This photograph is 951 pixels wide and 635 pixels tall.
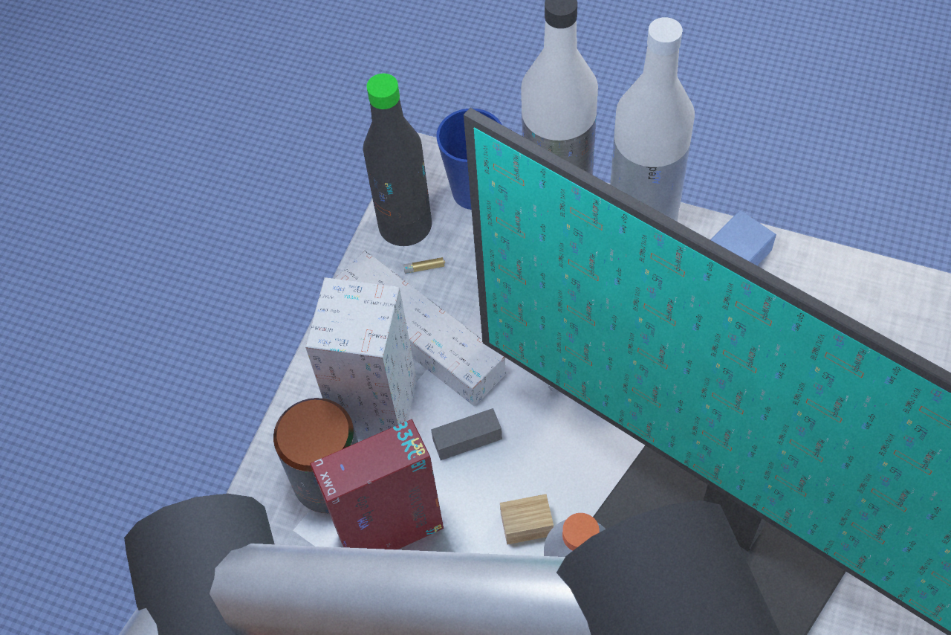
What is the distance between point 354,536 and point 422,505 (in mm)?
67

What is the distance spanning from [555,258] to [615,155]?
32.9cm

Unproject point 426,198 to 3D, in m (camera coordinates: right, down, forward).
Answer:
(-0.052, -0.126, 1.335)

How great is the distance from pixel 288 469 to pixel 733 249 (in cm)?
51.8

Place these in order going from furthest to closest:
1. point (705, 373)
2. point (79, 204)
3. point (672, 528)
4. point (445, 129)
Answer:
point (79, 204)
point (445, 129)
point (705, 373)
point (672, 528)

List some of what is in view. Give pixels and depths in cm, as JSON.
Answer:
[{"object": "bottle", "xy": [654, 126], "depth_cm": 118.6}]

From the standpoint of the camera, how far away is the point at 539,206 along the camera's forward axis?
0.915 metres

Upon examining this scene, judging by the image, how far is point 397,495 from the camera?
43.12 inches

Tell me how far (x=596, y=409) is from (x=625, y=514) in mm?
134

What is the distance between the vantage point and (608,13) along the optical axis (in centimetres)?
257.2

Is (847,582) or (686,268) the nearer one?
(686,268)

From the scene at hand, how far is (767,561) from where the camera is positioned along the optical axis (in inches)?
45.87

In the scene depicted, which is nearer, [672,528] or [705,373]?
[672,528]

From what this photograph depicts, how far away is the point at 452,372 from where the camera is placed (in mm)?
1247

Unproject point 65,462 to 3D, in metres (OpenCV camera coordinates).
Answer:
(-0.694, 0.244, 2.114)

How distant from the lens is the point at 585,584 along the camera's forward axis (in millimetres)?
645

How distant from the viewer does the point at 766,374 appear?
2.920ft

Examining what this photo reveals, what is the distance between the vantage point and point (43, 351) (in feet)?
7.302
